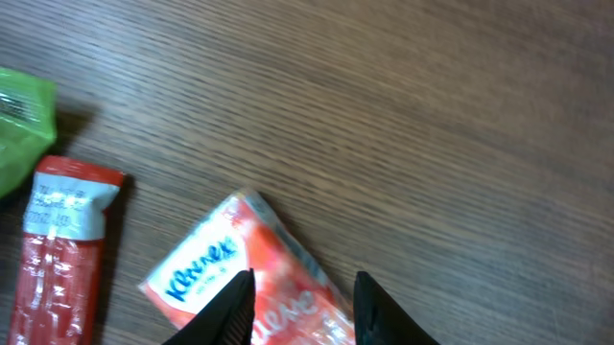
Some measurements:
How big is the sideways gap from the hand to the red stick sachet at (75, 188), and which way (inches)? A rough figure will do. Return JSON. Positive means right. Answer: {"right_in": -4}
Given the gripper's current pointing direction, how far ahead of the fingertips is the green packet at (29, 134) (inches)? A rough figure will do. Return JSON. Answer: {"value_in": 2}
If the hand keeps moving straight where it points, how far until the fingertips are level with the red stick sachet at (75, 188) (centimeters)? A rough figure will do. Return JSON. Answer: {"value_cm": 4}
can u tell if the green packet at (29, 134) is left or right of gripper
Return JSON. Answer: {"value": "left"}
